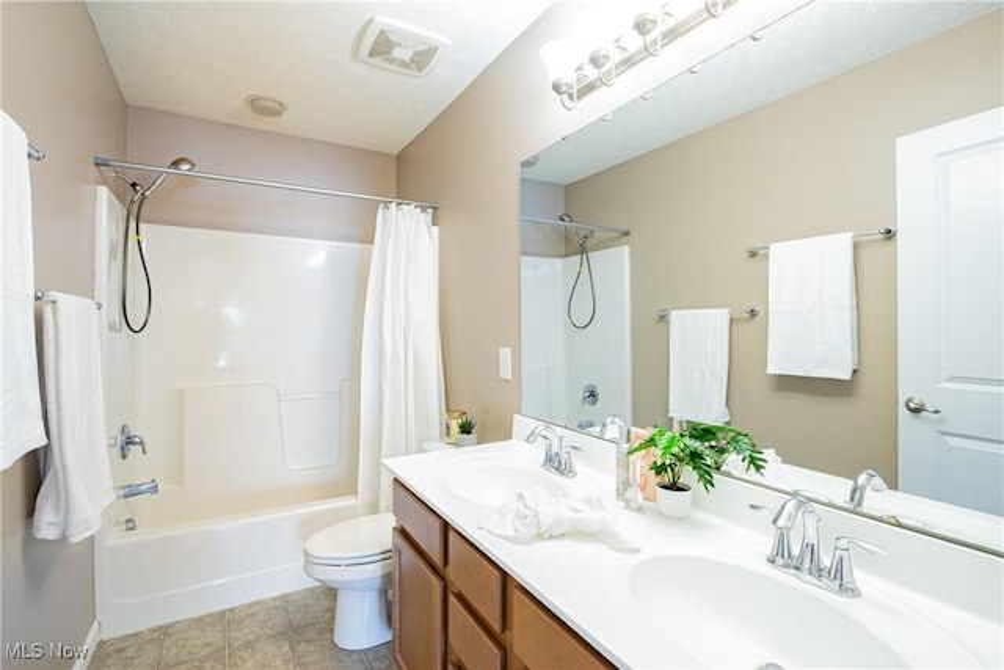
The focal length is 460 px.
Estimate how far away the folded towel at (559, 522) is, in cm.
99.9
